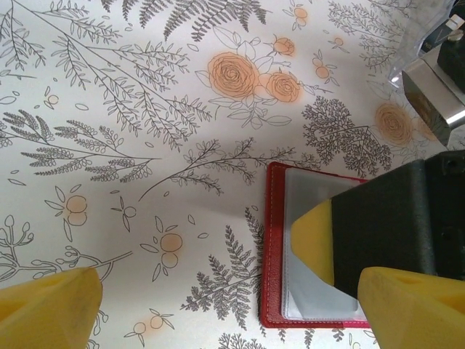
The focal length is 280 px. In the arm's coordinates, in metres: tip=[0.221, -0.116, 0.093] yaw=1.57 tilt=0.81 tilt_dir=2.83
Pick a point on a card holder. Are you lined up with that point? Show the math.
Card holder: at (272, 240)
Where the gripper would land if lowered vertically: (197, 273)
Offset right in the image ≈ 0.046 m
Offset up in the image ≈ 0.020 m
Image right, in the arm's axes = (cos(yaw), sin(yaw)) = (cos(1.57), sin(1.57)) = (0.001, 1.000)
Image up, in the arm's axes = (-sin(yaw), cos(yaw)) = (-1.000, 0.001)
Move = offset right × image right + offset up × image up = 0.046 × (0.001, 1.000) + 0.020 × (-1.000, 0.001) = (-0.020, 0.046) m
Goal = tip + move = (0.221, -0.116) + (-0.020, 0.046) = (0.201, -0.070) m
Distance to move = √((-0.020)² + 0.046²) = 0.050 m
Lined up (within 0.02 m)? 0.050 ≥ 0.02, so no
